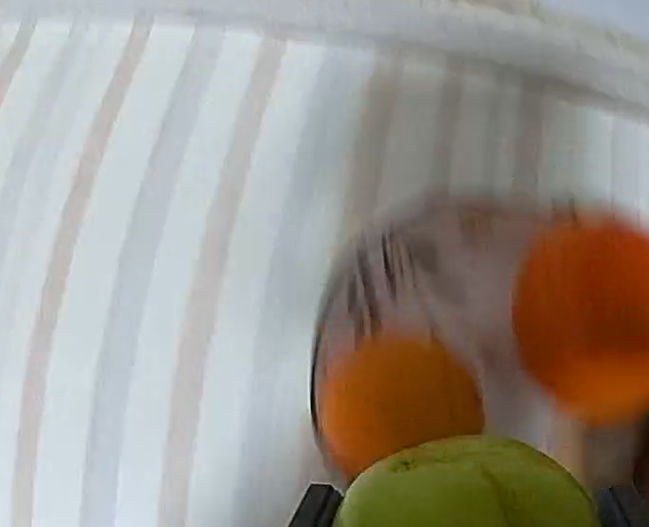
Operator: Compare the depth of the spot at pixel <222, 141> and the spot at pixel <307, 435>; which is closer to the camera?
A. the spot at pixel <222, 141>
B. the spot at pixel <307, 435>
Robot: B.
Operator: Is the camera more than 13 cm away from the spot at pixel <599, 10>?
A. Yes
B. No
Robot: A.
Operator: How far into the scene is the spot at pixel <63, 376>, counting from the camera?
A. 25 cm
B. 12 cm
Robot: A.
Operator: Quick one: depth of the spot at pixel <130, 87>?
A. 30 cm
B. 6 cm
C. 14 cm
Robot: A.
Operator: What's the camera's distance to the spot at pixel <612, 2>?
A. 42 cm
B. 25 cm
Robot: B.
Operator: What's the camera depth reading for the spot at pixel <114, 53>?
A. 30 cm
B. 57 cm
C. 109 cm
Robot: A.
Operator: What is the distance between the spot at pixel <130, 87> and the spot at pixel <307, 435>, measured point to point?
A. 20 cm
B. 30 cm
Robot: A.
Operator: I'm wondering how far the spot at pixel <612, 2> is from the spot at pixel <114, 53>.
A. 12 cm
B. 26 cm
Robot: B.
